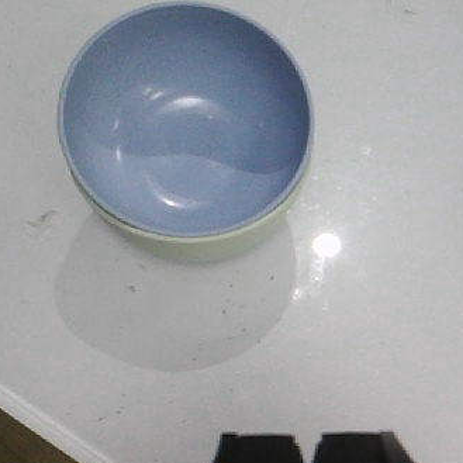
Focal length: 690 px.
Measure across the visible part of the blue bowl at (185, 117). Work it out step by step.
True size ≈ 13.3 cm
Edges: (59, 122), (311, 122)
Size in pixels = 311 - 59 = 252 px
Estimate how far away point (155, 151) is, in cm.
41.4
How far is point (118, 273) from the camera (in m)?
0.410
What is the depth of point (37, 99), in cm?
46.7
